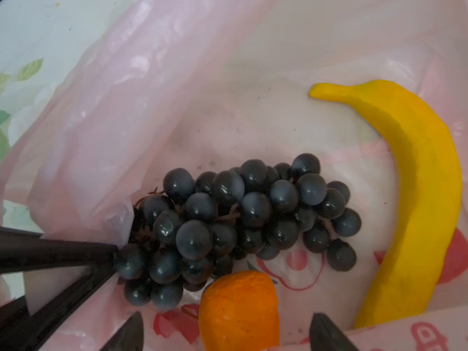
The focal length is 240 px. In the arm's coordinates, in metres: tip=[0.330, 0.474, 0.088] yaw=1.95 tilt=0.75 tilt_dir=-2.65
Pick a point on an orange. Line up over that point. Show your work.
Orange: pixel (238, 308)
Going straight down, the gripper lands at: (229, 317)
Error right in the picture ≈ 0.004 m
Error up in the picture ≈ 0.005 m
Picture right, in the arm's axes = (cos(yaw), sin(yaw)) = (cos(1.95), sin(1.95)) = (-0.370, 0.929)
Picture up, in the arm's axes = (-sin(yaw), cos(yaw)) = (-0.929, -0.370)
Move = error right * picture right + error up * picture up = 0.004 * (-0.370, 0.929) + 0.005 * (-0.929, -0.370) = (-0.006, 0.002) m
New position = tip + move = (0.330, 0.474) + (-0.006, 0.002) = (0.324, 0.476) m
Distance to move = sqrt((-0.006)^2 + 0.002^2) = 0.006 m
Already lined up (within 0.02 m)? 0.006 < 0.02, so yes
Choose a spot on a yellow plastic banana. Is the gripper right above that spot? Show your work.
Yellow plastic banana: pixel (417, 136)
Going straight down, the gripper lands at: (229, 317)
Error right in the picture ≈ 0.122 m
Error up in the picture ≈ 0.099 m
Picture right, in the arm's axes = (cos(yaw), sin(yaw)) = (cos(1.95), sin(1.95)) = (-0.370, 0.929)
Picture up, in the arm's axes = (-sin(yaw), cos(yaw)) = (-0.929, -0.370)
Move = error right * picture right + error up * picture up = 0.122 * (-0.370, 0.929) + 0.099 * (-0.929, -0.370) = (-0.137, 0.077) m
New position = tip + move = (0.330, 0.474) + (-0.137, 0.077) = (0.193, 0.551) m
Distance to move = sqrt((-0.137)^2 + 0.077^2) = 0.157 m
Lined up (within 0.02 m)? 0.157 >= 0.02, so no
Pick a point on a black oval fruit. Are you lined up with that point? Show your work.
Black oval fruit: pixel (341, 256)
Going straight down, the gripper lands at: (229, 317)
Error right in the picture ≈ 0.068 m
Error up in the picture ≈ 0.028 m
Picture right, in the arm's axes = (cos(yaw), sin(yaw)) = (cos(1.95), sin(1.95)) = (-0.370, 0.929)
Picture up, in the arm's axes = (-sin(yaw), cos(yaw)) = (-0.929, -0.370)
Move = error right * picture right + error up * picture up = 0.068 * (-0.370, 0.929) + 0.028 * (-0.929, -0.370) = (-0.051, 0.053) m
New position = tip + move = (0.330, 0.474) + (-0.051, 0.053) = (0.279, 0.527) m
Distance to move = sqrt((-0.051)^2 + 0.053^2) = 0.074 m
Lined up (within 0.02 m)? 0.074 >= 0.02, so no
